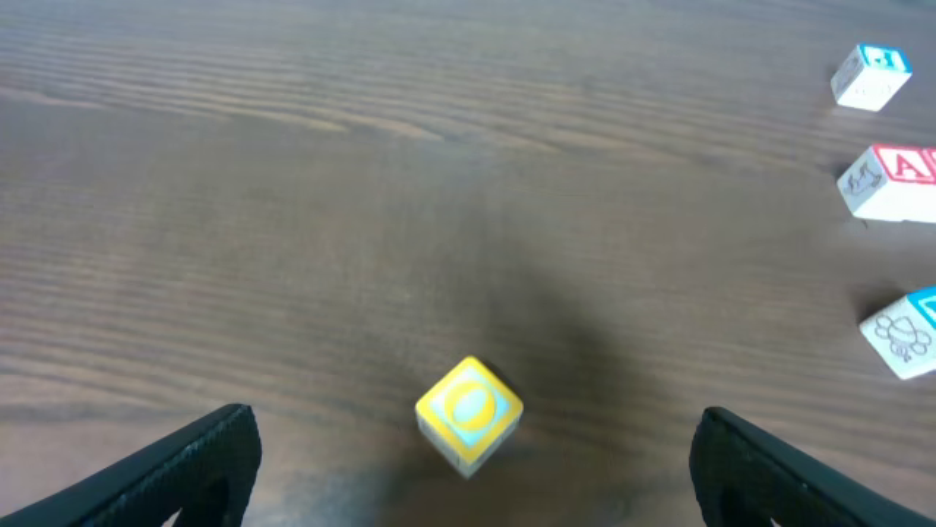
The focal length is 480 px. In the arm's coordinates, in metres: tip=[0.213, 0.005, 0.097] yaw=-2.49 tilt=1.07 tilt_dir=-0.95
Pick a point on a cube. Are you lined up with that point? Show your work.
Cube: pixel (470, 410)
Spot straight below the gripper: (454, 510)
Offset right in the image ≈ 0.004 m
Offset up in the image ≈ 0.028 m
Image right, in the arm's axes = (cos(yaw), sin(yaw)) = (cos(-2.49), sin(-2.49)) = (-0.795, -0.606)
Image up, in the arm's axes = (-sin(yaw), cos(yaw)) = (0.606, -0.795)
Move = offset right × image right + offset up × image up = 0.004 × (-0.795, -0.606) + 0.028 × (0.606, -0.795) = (0.014, -0.025) m
Goal = tip + move = (0.213, 0.005) + (0.014, -0.025) = (0.227, -0.020) m
Length of the move = √(0.014² + (-0.025)²) = 0.029 m
Lined up (within 0.02 m)? 0.029 ≥ 0.02, so no
